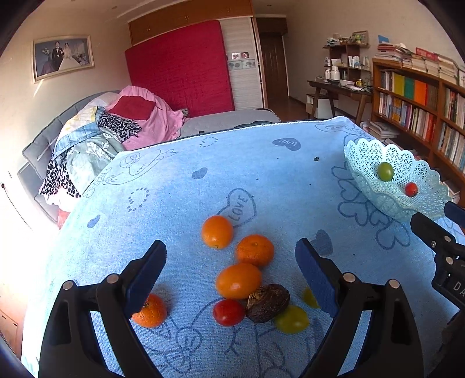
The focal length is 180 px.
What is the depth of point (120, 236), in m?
0.23
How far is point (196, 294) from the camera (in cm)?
16.5
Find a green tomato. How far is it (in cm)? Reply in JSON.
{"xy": [293, 320], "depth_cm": 11.2}
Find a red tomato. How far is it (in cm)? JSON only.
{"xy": [228, 311], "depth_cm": 12.8}
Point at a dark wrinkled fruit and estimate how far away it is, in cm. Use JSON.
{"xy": [268, 301], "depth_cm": 12.2}
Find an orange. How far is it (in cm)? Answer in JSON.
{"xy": [254, 249], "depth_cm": 16.8}
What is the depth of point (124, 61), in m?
2.17
